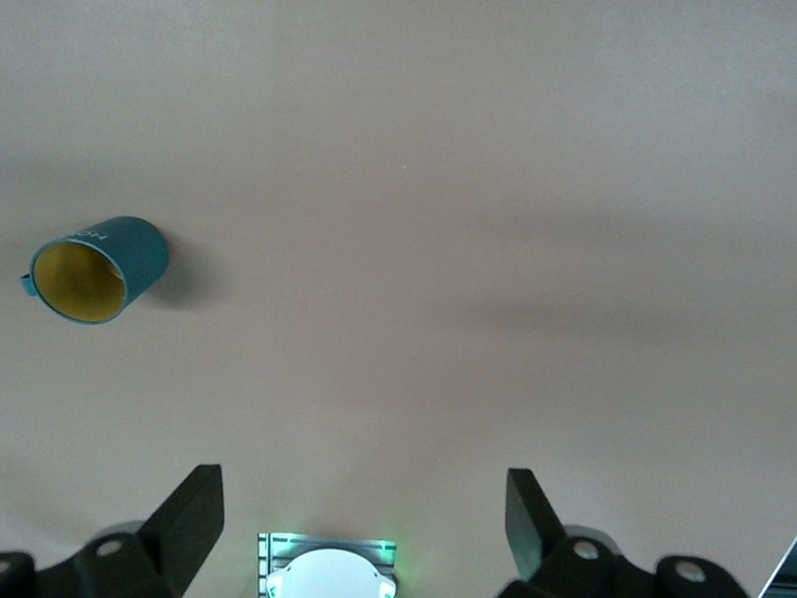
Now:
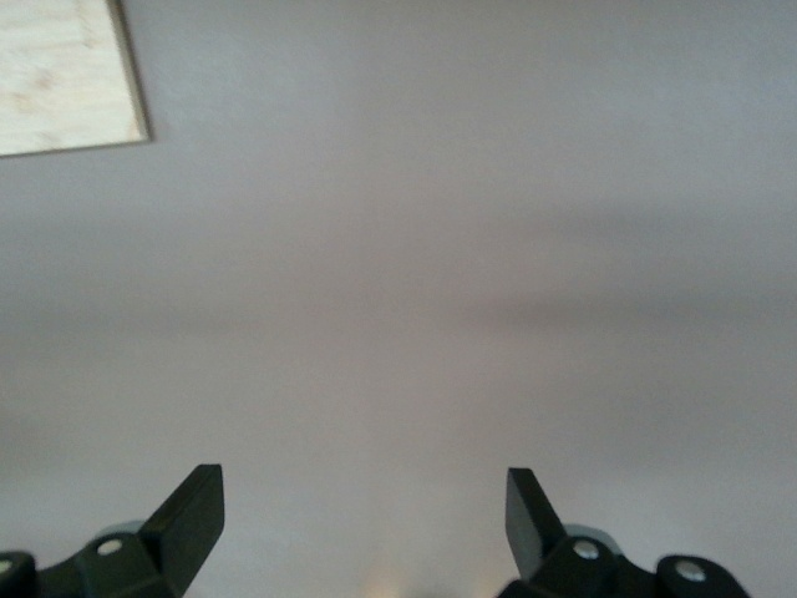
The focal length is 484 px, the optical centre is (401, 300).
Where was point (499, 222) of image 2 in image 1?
[427, 125]
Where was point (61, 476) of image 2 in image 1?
out of view
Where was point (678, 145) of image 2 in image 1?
[628, 58]
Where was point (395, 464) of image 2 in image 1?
[297, 389]
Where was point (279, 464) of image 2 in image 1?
[169, 380]
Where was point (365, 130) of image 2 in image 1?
out of view
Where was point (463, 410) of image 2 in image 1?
[374, 336]
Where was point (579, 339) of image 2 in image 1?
[503, 269]
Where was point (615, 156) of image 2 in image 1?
[560, 62]
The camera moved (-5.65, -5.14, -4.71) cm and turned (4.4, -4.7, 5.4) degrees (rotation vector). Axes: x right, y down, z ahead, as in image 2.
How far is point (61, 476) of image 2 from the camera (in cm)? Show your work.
In image 1: out of view, so can't triangulate
Depth ≈ 64.1 cm
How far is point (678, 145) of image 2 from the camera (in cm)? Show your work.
In image 1: (628, 58)
Lens distortion: small
Without the rotation = (628, 58) rotated by (-4.4, 4.7, -5.4) degrees = (646, 72)
Shift in y = 72 - 145 = -73 px
Pixels from centre = 72 - 300 = -228 px
Depth = (focal length · move down - pixels from centre · move ahead) / shift = (484 · (-5.14) - (-228) · (-4.71)) / (-73) = (-2487.76 - 1073.88) / (-73) = -3561.64 / (-73) = 48.8 cm
